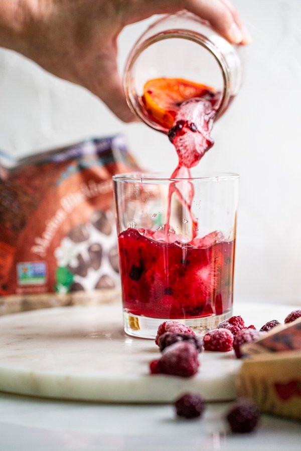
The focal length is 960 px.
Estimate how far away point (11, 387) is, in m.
0.52
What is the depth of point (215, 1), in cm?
61.7
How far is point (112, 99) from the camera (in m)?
0.69
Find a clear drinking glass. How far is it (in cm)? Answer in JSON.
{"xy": [176, 249], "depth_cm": 56.9}
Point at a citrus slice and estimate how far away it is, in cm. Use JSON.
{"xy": [170, 97], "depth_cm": 62.4}
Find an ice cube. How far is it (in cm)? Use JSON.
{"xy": [192, 131], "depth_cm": 59.0}
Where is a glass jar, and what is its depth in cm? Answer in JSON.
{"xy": [182, 61], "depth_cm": 63.6}
